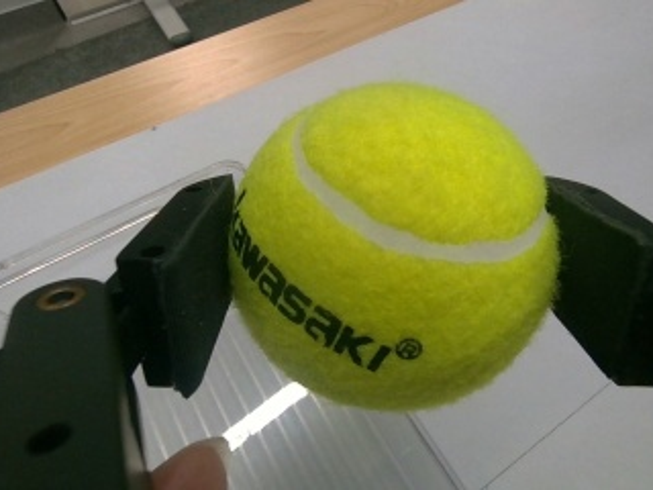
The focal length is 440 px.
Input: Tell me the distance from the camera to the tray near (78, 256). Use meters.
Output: about 0.267m
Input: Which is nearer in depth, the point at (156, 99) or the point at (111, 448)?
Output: the point at (111, 448)
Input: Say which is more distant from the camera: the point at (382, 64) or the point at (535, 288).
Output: the point at (382, 64)
